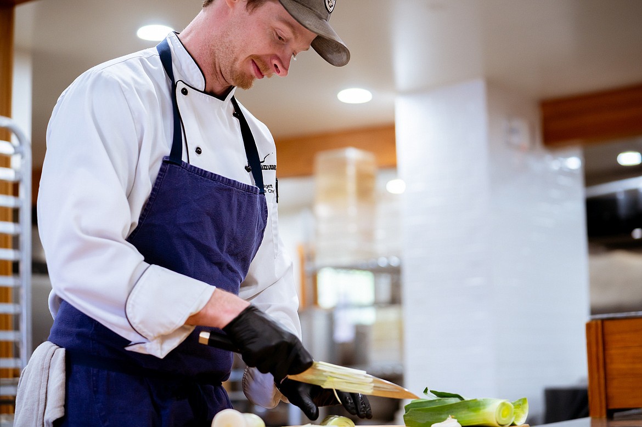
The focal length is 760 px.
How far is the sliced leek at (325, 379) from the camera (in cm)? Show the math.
Endpoints: (289, 375), (371, 393)
Actual span ≈ 15.6 cm
Apparent span = √((371 − 289)² + (393 − 375)²) = 84 px
Depth = focal length × actual span / apparent span = 760 × 15.6 / 84 = 141.1 cm
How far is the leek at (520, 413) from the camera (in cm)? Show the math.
Endpoints: (520, 398), (520, 425)
Actual span ≈ 5.7 cm
Apparent span = 425 − 398 = 27 px
Depth = focal length × actual span / apparent span = 760 × 5.7 / 27 = 160.4 cm
